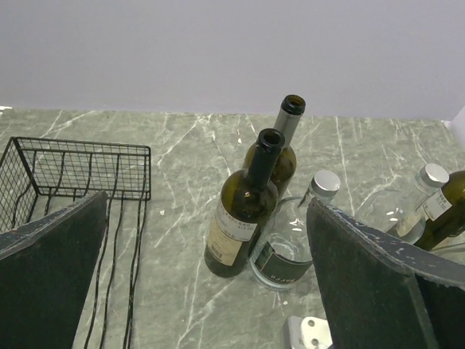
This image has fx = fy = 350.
<question>In the camera view, is neither 'the gripper is left of the labelled bottle @ <281, 260>' nor 'the labelled bottle @ <281, 260> is right of the gripper' false?</question>
<answer>Yes</answer>
<question>Which edge of the image, right or left, is the gripper closer to than the labelled bottle @ <281, 260> is?</question>
<answer>Left</answer>
<question>Treating the picture as a map oriented with north at the top, which is further south: the labelled bottle @ <281, 260> or the long-necked bottle @ <248, 199>?</question>
<answer>The labelled bottle</answer>
